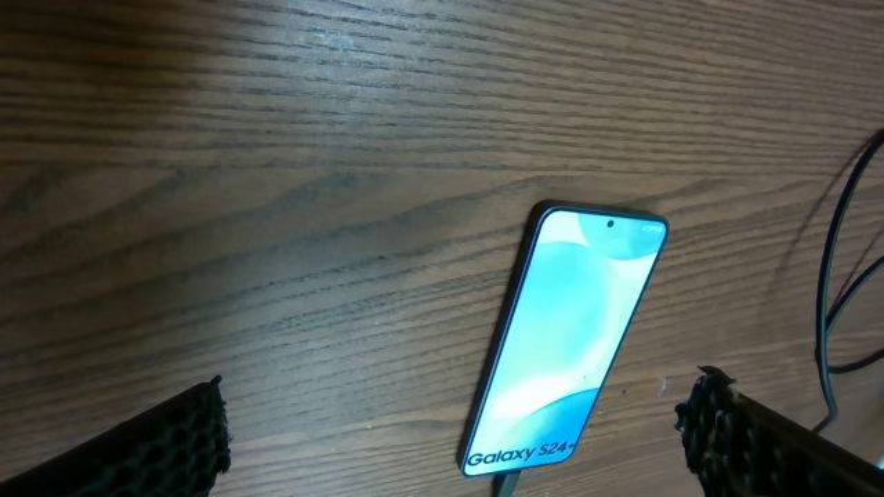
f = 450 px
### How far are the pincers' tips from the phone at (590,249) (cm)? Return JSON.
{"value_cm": 13.2}

